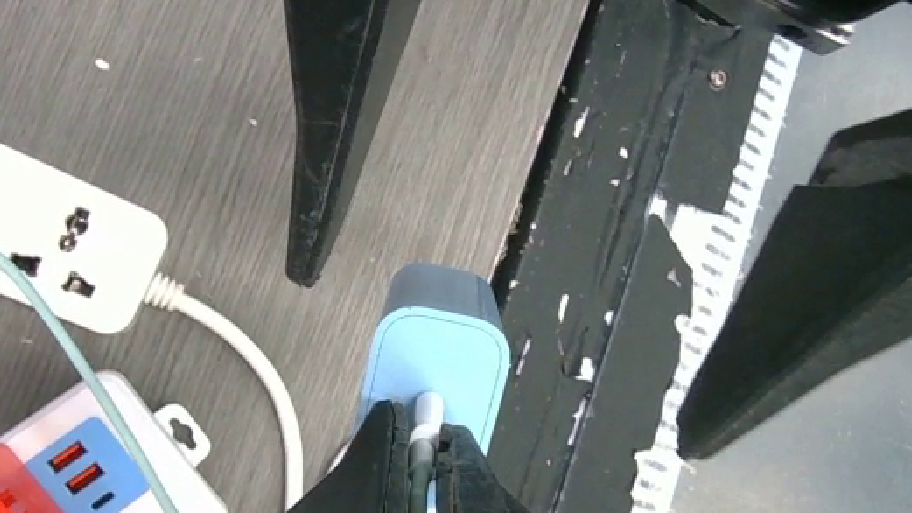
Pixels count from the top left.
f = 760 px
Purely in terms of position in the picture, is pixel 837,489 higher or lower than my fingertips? lower
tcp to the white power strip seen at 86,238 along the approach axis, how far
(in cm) 12.2
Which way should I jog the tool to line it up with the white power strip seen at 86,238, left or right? left
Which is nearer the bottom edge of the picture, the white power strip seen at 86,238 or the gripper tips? the gripper tips
